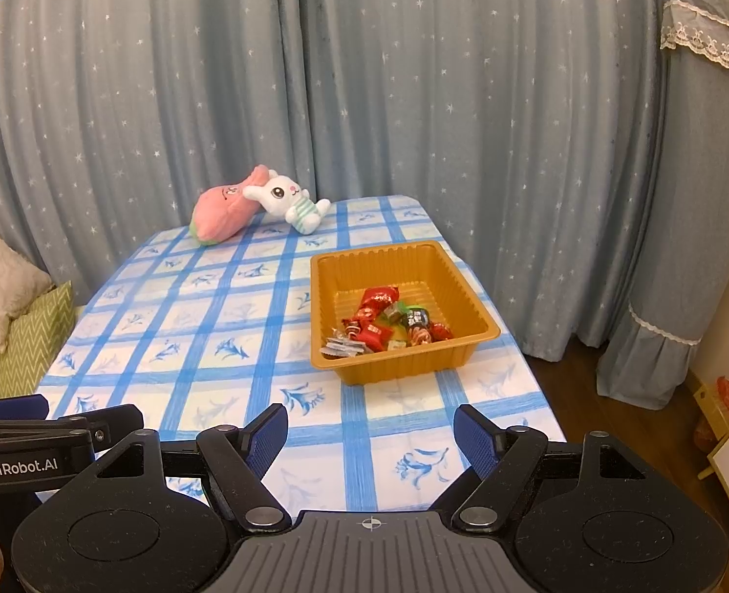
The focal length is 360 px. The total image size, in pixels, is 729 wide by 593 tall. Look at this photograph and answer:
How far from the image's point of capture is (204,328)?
0.555 m

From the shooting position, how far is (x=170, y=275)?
2.386ft

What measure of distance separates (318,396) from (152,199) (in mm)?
929

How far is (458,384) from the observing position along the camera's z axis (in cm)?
41.4

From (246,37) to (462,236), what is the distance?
0.873 metres

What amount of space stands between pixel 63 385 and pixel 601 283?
5.546 feet

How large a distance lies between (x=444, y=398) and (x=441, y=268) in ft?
0.725

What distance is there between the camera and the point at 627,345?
3.619 ft

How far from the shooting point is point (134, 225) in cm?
102.3

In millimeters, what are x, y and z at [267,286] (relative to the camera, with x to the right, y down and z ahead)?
(-176, -19, 647)

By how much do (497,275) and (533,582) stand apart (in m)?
1.373

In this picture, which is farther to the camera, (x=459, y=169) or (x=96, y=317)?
(x=459, y=169)

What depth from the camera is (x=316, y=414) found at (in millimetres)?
397

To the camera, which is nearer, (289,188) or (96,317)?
(96,317)

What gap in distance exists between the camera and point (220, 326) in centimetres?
55.5

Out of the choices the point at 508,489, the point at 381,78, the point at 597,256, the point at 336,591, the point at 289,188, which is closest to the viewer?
the point at 336,591

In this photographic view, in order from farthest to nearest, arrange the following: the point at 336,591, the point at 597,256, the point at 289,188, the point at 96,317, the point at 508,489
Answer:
the point at 597,256 → the point at 289,188 → the point at 96,317 → the point at 508,489 → the point at 336,591

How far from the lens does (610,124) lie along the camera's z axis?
87.3cm

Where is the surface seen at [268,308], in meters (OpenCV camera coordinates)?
(-0.156, 0.019, 0.587)

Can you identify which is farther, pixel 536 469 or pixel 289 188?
pixel 289 188

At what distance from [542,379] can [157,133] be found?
5.314 ft

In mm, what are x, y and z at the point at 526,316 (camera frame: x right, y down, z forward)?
(644, 70, 1360)

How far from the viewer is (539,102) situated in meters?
0.943
